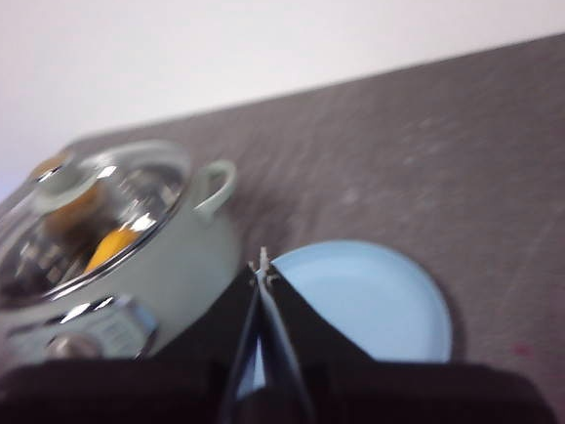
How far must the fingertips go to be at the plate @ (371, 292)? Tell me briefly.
I estimate 11.2 inches.
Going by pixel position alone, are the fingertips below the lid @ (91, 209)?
Yes.
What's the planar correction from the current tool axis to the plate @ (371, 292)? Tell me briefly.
Move 3.9 inches right and 6.1 inches down.
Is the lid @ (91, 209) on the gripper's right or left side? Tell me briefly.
Left, as far as I can tell.
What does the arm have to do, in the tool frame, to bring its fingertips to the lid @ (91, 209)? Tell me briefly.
You'd move 7.6 inches left, 5.2 inches down and 13.7 inches forward.
